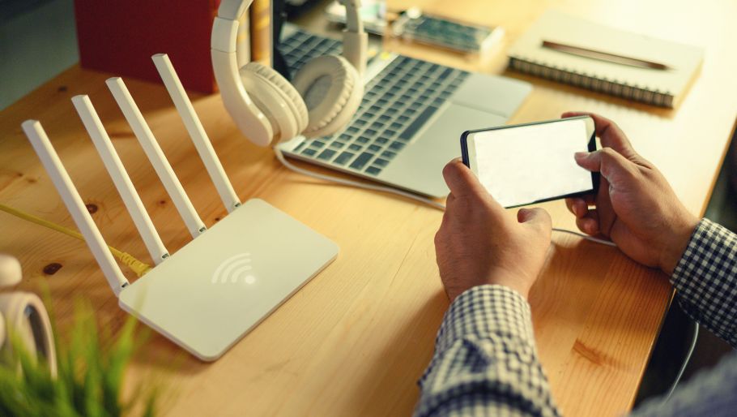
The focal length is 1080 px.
<question>which one closer to camera, the laptop or the smartphone seen at (532, 160)? Return JSON.</question>
<answer>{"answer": "smartphone"}</answer>
<question>how far away is pixel (242, 285) from the camera in this shot
(Unit: centimeters) Return JSON.</question>
<answer>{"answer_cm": 105.5}</answer>
<question>Find the depth of the white charging cable seen at (402, 193). (Unit: centimeters) Return JSON.</question>
<answer>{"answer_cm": 119.7}</answer>
<question>quick q: the spiral notebook under 300cm from the cam? Return JSON.</question>
<answer>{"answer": true}</answer>
<question>Give me the range from the camera to the white wifi router seen at (209, 261). (Unit: centimeters) Return JSON.</question>
<answer>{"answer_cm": 107.1}</answer>
<question>what depth is the laptop keyboard at
(Unit: centimeters) Return JSON.</question>
<answer>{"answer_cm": 132.7}</answer>
